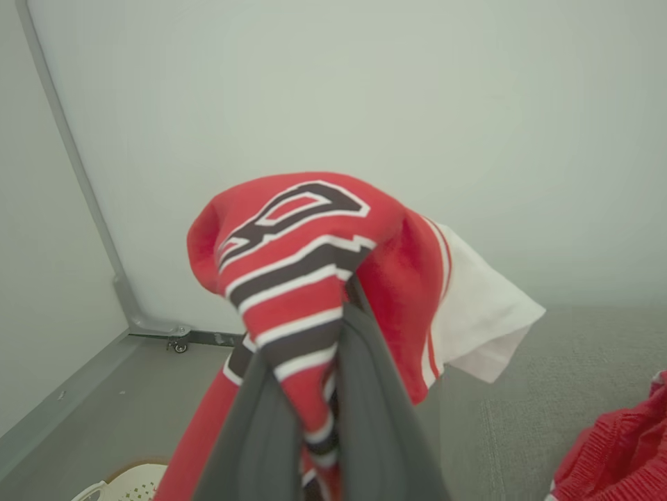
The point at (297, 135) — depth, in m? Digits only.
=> 0.724
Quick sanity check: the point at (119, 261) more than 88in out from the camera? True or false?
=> False.
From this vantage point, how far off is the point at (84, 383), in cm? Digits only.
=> 88.7
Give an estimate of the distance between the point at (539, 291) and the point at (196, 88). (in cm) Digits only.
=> 85.7
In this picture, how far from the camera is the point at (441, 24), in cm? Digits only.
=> 58.3
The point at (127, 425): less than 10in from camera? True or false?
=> False.
